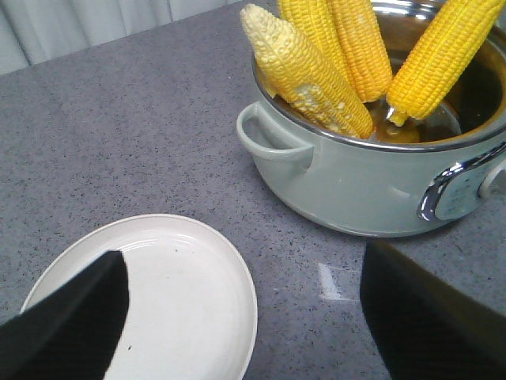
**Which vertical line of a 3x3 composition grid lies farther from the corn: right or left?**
Left.

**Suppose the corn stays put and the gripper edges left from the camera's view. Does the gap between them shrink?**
No.

